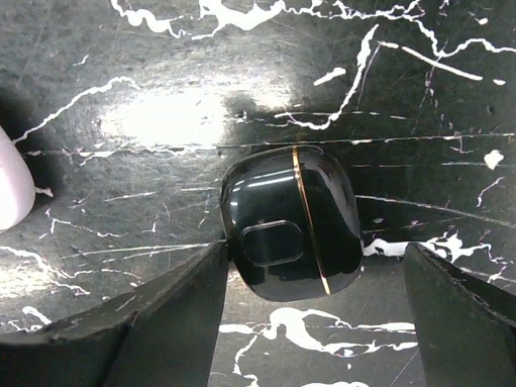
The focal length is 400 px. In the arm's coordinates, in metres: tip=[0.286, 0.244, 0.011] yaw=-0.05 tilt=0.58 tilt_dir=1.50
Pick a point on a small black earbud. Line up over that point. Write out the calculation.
Small black earbud: pixel (289, 212)
Spot straight below the gripper: (312, 248)
Offset right in the image ≈ -0.007 m
Offset up in the image ≈ 0.022 m
Image right, in the arm's axes = (cos(yaw), sin(yaw)) = (cos(-0.05), sin(-0.05)) = (0.999, -0.050)
Image up, in the arm's axes = (-sin(yaw), cos(yaw)) = (0.050, 0.999)
Move = offset right · image right + offset up · image up = -0.007 · (0.999, -0.050) + 0.022 · (0.050, 0.999) = (-0.006, 0.022) m
New position = tip + move = (0.286, 0.244) + (-0.006, 0.022) = (0.280, 0.266) m
Distance to move = √((-0.006)² + 0.022²) = 0.023 m
Lined up already (within 0.02 m)? 0.023 ≥ 0.02, so no
